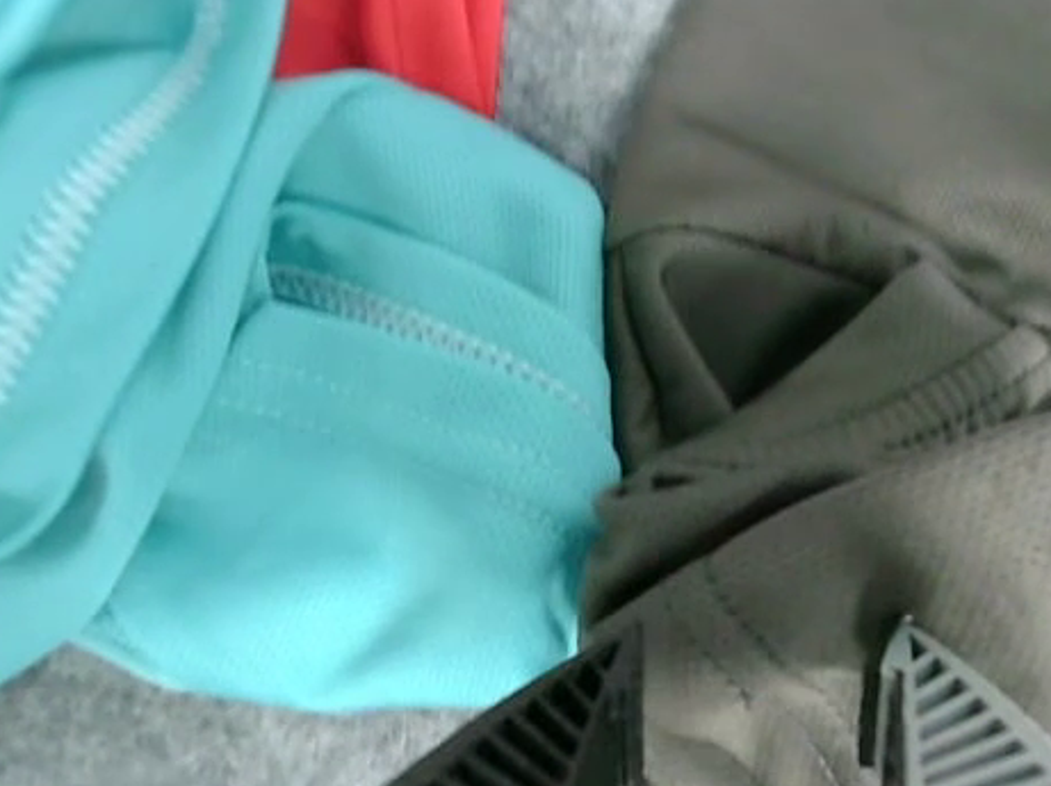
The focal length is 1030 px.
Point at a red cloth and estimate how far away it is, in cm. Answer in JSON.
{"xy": [418, 21], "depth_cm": 15.5}
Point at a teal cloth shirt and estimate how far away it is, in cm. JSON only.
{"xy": [292, 454], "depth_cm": 13.9}
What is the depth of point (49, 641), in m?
0.134
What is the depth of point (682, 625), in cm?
13.6
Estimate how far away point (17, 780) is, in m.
0.157
